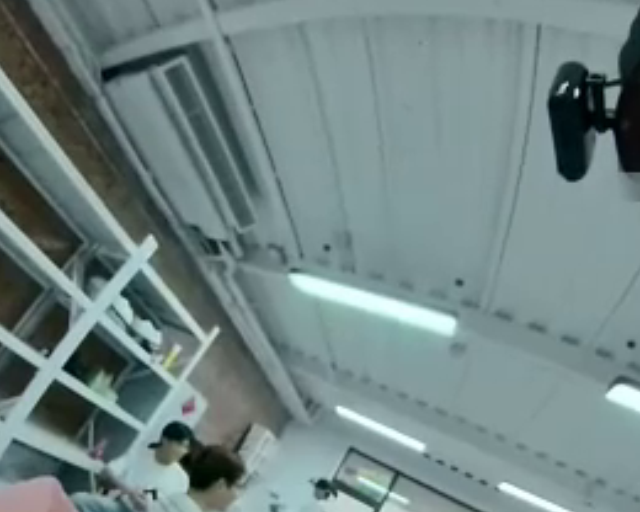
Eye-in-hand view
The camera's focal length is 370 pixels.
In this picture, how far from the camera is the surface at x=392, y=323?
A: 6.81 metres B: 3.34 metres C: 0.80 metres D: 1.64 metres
B

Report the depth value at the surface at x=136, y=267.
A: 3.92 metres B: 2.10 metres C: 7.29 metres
B

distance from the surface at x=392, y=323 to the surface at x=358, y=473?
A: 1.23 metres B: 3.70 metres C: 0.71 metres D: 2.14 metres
B

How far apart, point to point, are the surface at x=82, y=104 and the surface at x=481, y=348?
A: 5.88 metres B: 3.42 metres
B

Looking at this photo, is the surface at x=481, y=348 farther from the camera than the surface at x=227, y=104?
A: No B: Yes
B

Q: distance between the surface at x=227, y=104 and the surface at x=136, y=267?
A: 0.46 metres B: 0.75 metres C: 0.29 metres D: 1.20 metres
D

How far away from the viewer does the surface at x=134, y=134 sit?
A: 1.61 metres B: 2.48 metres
B

